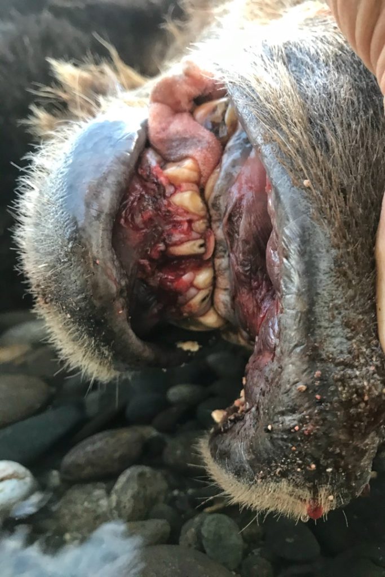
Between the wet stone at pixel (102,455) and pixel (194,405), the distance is 0.10 m.
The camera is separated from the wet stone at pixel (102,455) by 0.70 m.
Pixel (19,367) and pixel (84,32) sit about 0.35 m from each other.
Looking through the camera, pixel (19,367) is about 0.79 m away.
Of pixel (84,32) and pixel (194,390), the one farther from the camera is pixel (84,32).
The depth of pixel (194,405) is 0.76 m.
